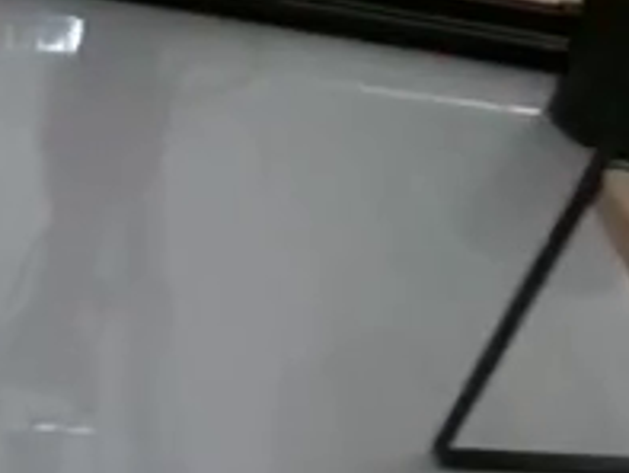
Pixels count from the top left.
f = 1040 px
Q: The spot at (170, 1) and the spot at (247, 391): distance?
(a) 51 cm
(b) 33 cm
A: (b) 33 cm
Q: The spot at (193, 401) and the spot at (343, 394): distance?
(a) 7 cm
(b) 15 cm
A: (a) 7 cm
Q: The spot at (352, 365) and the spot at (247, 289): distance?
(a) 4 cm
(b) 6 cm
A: (b) 6 cm
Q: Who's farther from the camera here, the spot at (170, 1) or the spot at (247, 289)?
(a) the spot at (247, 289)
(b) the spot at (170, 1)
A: (b) the spot at (170, 1)
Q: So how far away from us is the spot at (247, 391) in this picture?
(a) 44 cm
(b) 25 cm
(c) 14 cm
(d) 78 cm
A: (a) 44 cm
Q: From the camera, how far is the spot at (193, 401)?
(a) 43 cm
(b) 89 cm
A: (a) 43 cm
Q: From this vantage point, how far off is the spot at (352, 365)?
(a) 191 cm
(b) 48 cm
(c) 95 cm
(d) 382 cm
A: (b) 48 cm
